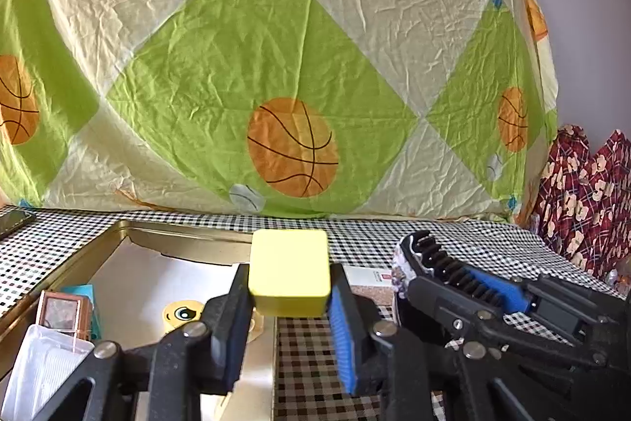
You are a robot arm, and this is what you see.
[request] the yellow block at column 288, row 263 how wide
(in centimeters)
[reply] 2.9 cm, roughly.
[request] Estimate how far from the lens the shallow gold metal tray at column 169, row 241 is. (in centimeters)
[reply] It's 32.9 cm away.
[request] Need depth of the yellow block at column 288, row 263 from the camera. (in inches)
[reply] I'd estimate 4.2 in.
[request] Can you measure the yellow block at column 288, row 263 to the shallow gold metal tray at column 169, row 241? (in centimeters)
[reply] It's about 26.5 cm.
